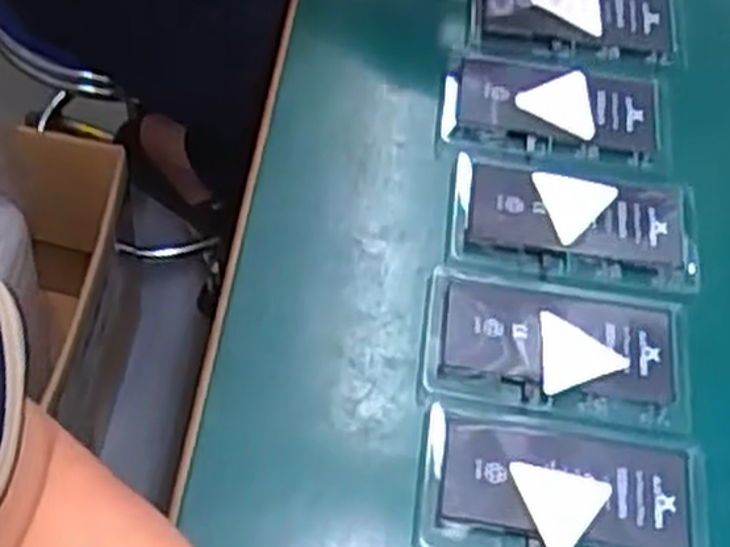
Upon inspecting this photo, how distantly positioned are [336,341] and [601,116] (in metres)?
0.220

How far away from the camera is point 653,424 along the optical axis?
0.496m

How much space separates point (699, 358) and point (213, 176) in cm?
66.0

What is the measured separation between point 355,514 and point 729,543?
168mm

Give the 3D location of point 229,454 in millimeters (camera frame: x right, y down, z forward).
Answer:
(-65, 87, 485)

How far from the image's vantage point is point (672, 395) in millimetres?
503

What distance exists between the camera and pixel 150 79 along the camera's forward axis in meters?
0.922

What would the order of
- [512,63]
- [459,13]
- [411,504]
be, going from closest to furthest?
1. [411,504]
2. [512,63]
3. [459,13]

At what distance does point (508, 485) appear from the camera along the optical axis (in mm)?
472

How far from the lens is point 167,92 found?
0.929 m

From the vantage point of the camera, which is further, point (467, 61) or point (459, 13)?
point (459, 13)

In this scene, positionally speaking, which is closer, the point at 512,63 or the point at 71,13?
the point at 512,63

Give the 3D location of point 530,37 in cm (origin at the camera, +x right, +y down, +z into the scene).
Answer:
(9.7, -14.0, 61.9)

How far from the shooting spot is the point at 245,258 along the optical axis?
53.6cm

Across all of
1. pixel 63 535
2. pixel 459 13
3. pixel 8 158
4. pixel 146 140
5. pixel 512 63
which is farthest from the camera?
pixel 146 140

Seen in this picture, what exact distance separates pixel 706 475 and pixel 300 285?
8.44 inches

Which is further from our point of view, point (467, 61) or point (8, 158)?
point (8, 158)

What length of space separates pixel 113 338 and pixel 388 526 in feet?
3.151

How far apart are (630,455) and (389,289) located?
14.0 centimetres

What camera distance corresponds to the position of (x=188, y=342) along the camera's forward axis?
1366mm

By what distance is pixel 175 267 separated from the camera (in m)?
1.289

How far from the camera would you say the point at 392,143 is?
0.583 m

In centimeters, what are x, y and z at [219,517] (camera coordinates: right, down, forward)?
(-6.8, 11.4, 46.8)
